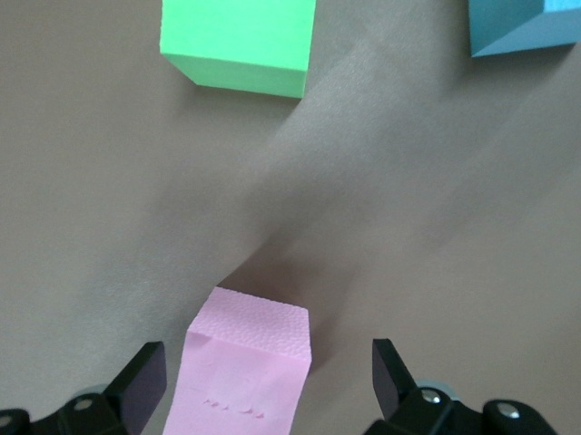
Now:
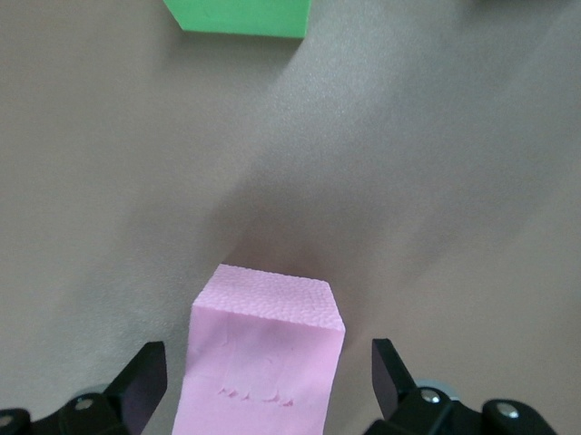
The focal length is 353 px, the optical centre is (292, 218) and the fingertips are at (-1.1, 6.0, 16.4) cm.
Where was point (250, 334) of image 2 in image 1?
[232, 357]
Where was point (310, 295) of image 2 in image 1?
[288, 324]
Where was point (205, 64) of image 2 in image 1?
[214, 115]
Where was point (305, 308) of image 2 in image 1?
[281, 337]
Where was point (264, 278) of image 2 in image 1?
[251, 303]
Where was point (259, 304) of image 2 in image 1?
[242, 332]
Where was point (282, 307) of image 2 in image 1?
[262, 335]
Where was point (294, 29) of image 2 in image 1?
[293, 90]
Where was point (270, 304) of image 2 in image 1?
[252, 331]
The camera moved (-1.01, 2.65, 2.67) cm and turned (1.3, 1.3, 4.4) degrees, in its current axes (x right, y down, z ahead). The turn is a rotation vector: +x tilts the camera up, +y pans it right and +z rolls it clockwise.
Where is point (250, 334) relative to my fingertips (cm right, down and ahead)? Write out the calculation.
Match in image 1: (232, 357)
Lens distortion: small
Corrected for the turn = (232, 357) rotated by (-1.3, -1.3, -4.4) degrees = (234, 371)
Parallax in y = 371 - 334 = 37 px
Pixels from centre = 371 - 218 = 153 px
Depth = (focal length × move down - pixels from centre × move ahead) / parallax = (353 × 2.65 - 153 × 2.67) / 37 = (935.45 - 408.51) / 37 = 526.94 / 37 = 14.2 cm
Right of the camera = (x - centre x) × depth / focal length = (250 - 292) × 14.2 / 353 = -1.7 cm
Down from the camera = (y - centre y) × depth / focal length = (334 - 218) × 14.2 / 353 = 4.7 cm
From the fingertips = (right, down, depth) - fingertips = (-1.7, 4.7, 14.2) - (-1.1, 6.0, 16.4) = (-0.6, -1.3, -2.2) cm
Between the fingers? maybe
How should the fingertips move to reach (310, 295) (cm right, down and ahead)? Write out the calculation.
Match in image 1: (288, 324)
Lens distortion: small
Corrected for the turn = (288, 324) rotated by (-1.3, -1.3, -4.4) degrees = (288, 333)
Parallax in y = 333 - 295 = 38 px
Pixels from centre = 333 - 218 = 115 px
Depth = (focal length × move down - pixels from centre × move ahead) / parallax = (353 × 2.65 - 115 × 2.67) / 38 = (935.45 - 307.05) / 38 = 628.4 / 38 = 16.5 cm
Right of the camera = (x - centre x) × depth / focal length = (310 - 292) × 16.5 / 353 = 0.8 cm
Down from the camera = (y - centre y) × depth / focal length = (295 - 218) × 16.5 / 353 = 3.6 cm
From the fingertips = (right, down, depth) - fingertips = (0.8, 3.6, 16.5) - (-1.1, 6.0, 16.4) = (1.9, -2.4, 0.1) cm
Between the fingers? no
